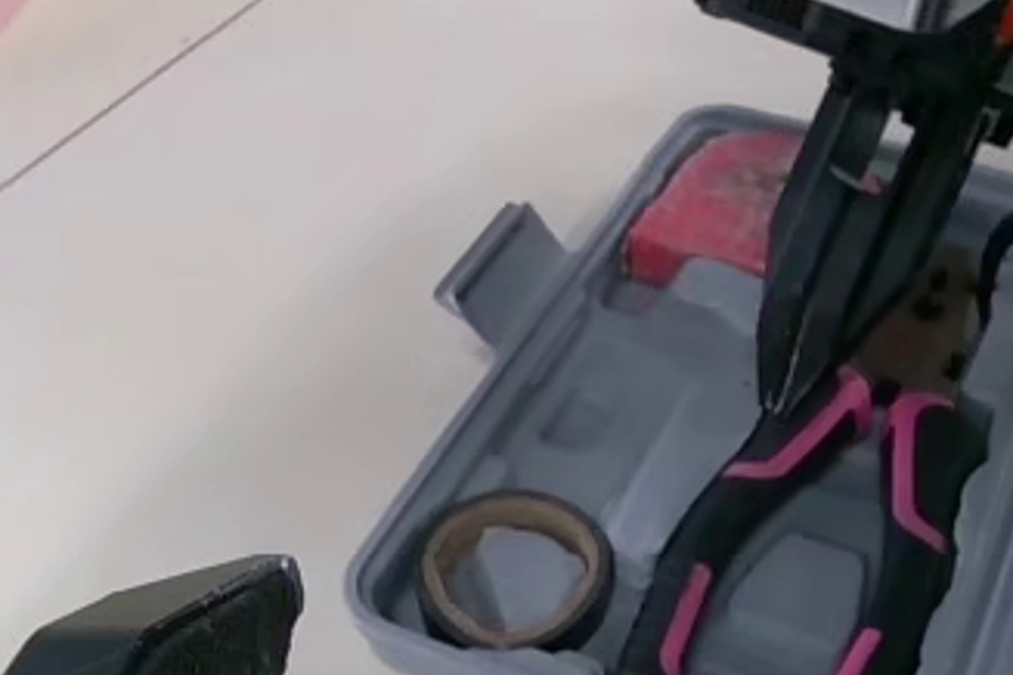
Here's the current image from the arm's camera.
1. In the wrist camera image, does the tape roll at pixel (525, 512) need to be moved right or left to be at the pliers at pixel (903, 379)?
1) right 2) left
1
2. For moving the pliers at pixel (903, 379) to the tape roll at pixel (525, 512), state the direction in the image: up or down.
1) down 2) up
1
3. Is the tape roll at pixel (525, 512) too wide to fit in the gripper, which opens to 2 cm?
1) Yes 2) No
1
